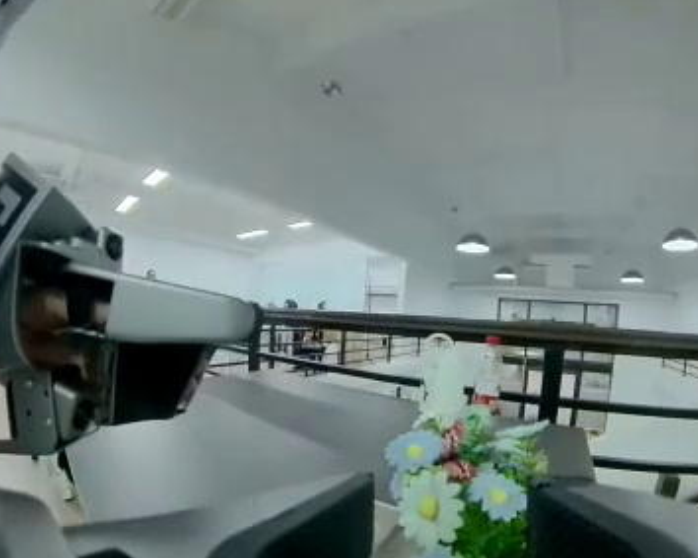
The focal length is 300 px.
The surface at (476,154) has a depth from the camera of 3.841 m.
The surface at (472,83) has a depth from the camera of 2.741 m.
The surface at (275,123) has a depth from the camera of 3.170 m.
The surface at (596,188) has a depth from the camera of 3.498 m.
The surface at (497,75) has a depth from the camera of 2.535 m.
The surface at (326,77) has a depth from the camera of 3.040 m.
